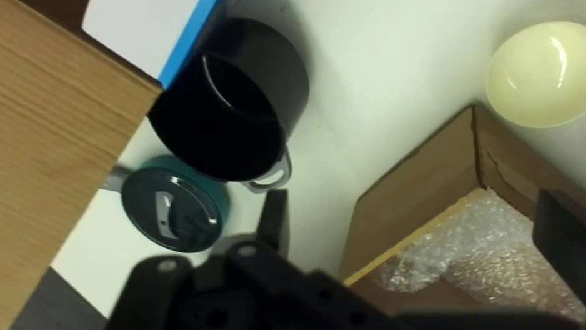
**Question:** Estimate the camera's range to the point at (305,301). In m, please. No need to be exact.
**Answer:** About 0.09 meters

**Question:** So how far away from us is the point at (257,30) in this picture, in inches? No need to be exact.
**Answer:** About 14 inches

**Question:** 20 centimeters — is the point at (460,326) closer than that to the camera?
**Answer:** Yep

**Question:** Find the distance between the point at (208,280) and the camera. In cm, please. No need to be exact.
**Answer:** About 11 centimeters

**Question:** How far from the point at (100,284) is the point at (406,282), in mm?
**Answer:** About 459 millimeters

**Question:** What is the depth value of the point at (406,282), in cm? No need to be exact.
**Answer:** About 43 centimeters

